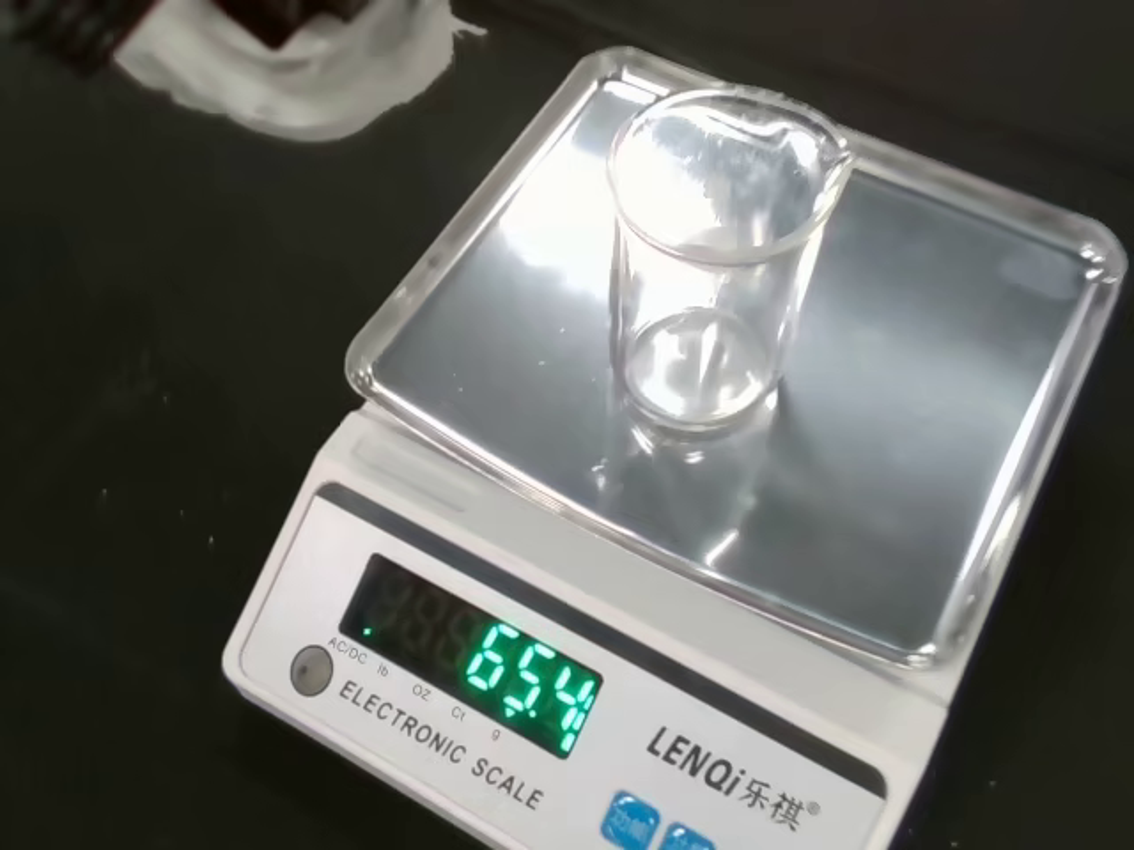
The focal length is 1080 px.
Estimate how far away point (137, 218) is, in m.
0.443
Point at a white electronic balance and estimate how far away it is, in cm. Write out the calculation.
Pixel: (589, 629)
Edge pixels: (349, 355), (985, 612)
Apparent size = sqrt((985 - 349)^2 + (612 - 355)^2) = 686 px
Actual size: about 18.5 cm
Distance from the camera = focal length * actual size / apparent size = 1080 * 18.5 / 686 = 29.1 cm
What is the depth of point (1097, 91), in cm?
46.9
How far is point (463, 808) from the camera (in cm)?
30.1
